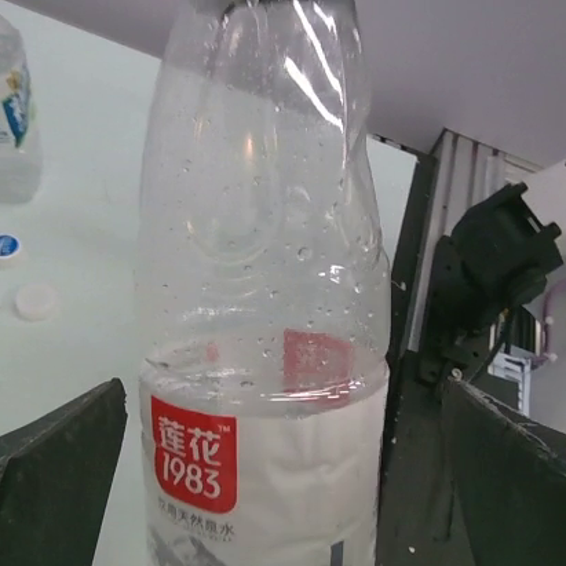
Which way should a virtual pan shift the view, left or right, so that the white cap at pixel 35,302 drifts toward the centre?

left

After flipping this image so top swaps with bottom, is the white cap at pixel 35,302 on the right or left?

left

